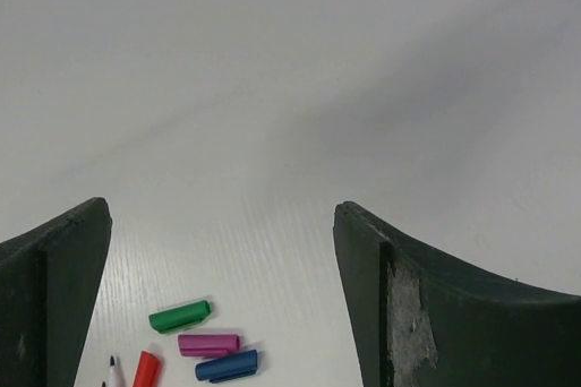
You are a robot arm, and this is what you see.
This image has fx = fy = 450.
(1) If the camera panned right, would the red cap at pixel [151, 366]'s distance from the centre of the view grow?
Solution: yes
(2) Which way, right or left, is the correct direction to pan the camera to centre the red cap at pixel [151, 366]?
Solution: left
